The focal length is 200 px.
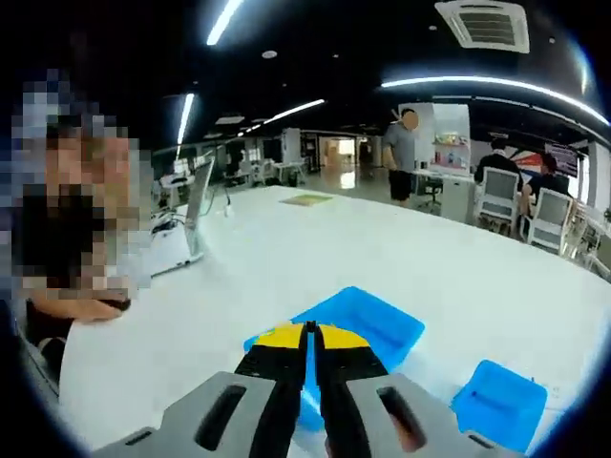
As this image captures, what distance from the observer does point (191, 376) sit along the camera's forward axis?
173 mm

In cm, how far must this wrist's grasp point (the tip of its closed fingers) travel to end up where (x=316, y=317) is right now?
11.6

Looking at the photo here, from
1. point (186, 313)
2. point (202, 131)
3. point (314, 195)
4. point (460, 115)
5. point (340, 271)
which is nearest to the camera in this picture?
point (186, 313)

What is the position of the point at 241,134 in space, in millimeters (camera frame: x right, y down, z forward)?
(-1752, -2476, 4534)

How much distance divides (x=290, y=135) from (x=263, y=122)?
0.812 metres

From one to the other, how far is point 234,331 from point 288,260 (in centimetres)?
22.4

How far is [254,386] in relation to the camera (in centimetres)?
4.8

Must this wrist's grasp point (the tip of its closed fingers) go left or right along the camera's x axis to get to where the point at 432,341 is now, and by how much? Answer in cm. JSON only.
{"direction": "right", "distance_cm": 16.0}

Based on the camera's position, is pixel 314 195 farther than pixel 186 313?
Yes

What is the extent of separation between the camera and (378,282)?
0.355m

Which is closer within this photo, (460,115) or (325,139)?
(460,115)

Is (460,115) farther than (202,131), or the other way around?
(202,131)

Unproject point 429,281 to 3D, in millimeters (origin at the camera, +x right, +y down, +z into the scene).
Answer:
(233, 100, 336)

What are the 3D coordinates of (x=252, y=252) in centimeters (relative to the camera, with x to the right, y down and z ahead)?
(-14.6, 5.5, 50.1)

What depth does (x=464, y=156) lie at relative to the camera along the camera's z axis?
2.500m

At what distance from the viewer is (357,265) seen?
41.8 cm

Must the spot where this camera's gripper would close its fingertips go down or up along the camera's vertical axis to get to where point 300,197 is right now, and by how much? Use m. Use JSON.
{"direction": "up", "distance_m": 0.226}

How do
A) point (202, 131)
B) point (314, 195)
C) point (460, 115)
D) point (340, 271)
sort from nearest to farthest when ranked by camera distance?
1. point (340, 271)
2. point (314, 195)
3. point (460, 115)
4. point (202, 131)

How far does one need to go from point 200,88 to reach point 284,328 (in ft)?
13.772

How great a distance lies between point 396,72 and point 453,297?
12.273ft

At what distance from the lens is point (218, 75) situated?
2381mm

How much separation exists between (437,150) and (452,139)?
0.359 meters

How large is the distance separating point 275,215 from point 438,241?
0.590 m

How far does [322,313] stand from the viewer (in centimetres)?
23.8

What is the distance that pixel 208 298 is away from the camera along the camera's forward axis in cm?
32.8

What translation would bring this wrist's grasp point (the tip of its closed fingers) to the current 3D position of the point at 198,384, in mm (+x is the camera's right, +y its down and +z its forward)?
(-147, 132, 36)

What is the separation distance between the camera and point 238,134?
178.27 inches
